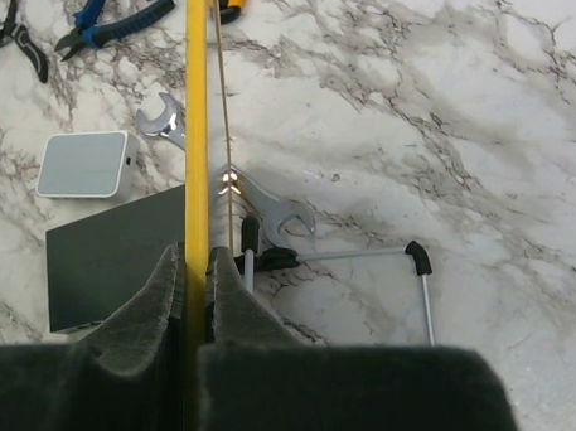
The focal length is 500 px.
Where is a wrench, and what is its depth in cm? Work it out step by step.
Position in the image: (168, 125)
Edge pixels: (158, 136), (173, 98)
Size in the image = √((173 - 158)² + (136 - 98)²) = 41 px
Physical size ≈ 4.2 cm
Distance from the camera = focal length · physical size / size in the image = 500 · 4.2 / 41 = 51.2 cm
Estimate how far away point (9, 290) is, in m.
0.51
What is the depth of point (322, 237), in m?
0.40
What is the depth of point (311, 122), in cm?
43.9
